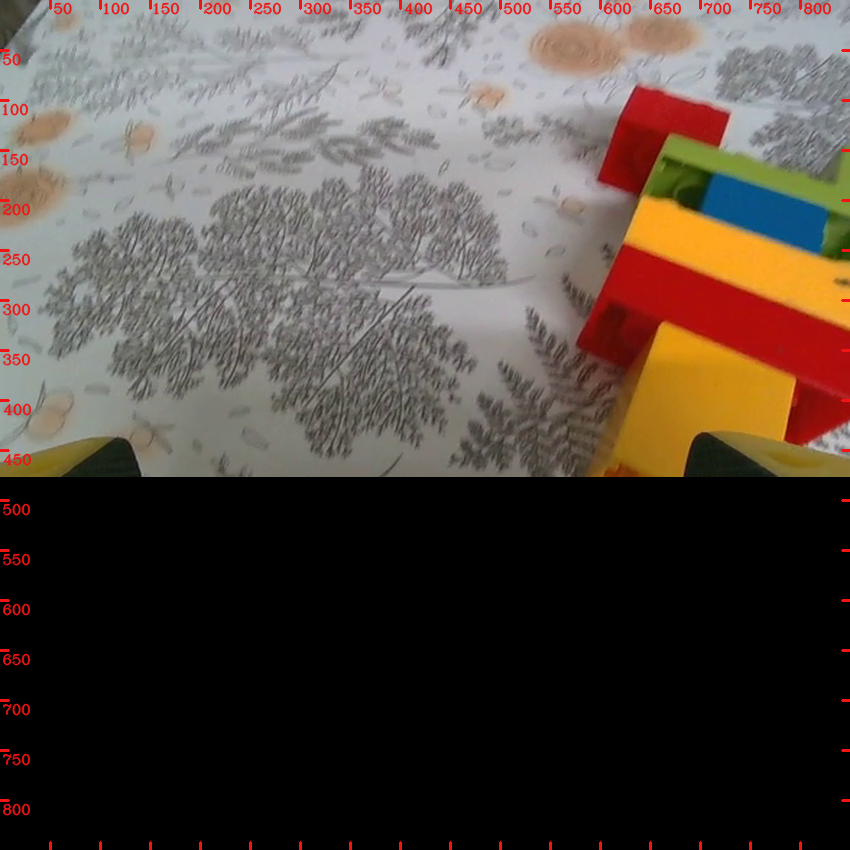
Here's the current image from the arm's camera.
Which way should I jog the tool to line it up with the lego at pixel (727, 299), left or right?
Right, judging by the image.
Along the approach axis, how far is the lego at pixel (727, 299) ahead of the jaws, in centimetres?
5.5cm or so.
